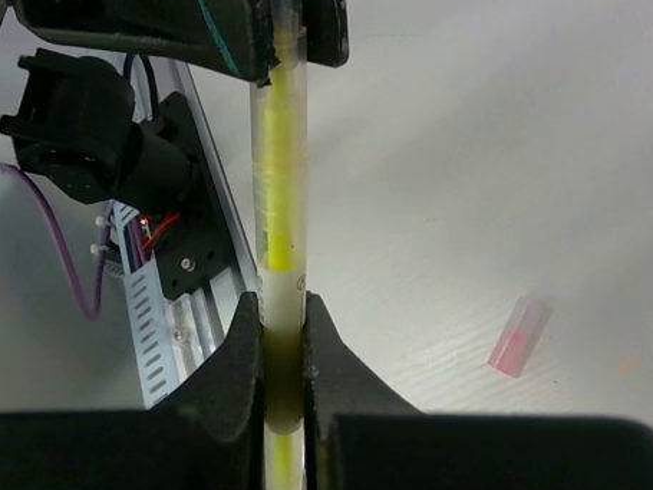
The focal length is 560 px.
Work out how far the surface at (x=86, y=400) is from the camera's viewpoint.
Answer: approximately 46.4 cm
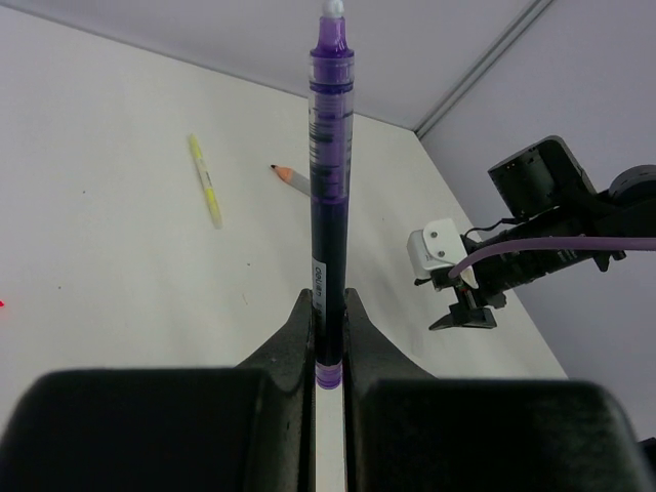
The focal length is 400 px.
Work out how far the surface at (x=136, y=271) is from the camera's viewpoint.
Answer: approximately 36.5 cm
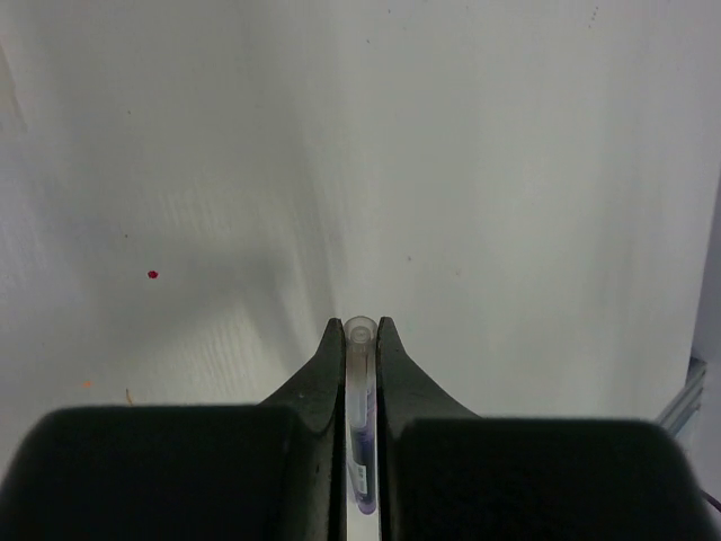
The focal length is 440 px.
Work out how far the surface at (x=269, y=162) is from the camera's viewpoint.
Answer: approximately 15.7 cm
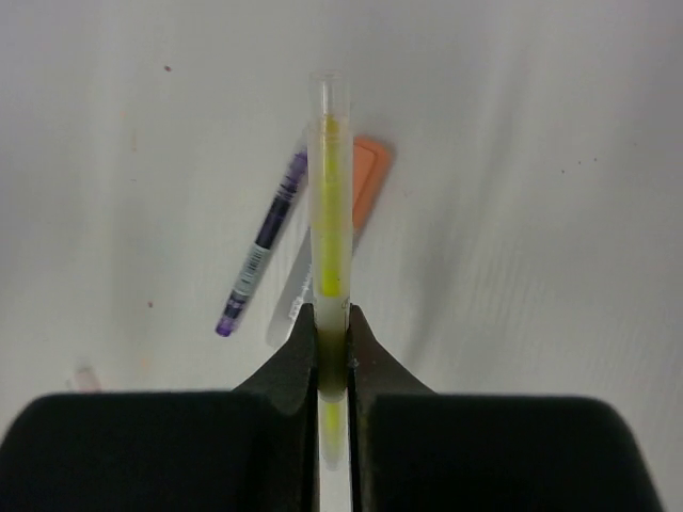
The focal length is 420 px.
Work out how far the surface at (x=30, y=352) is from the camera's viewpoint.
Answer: approximately 28.1 cm
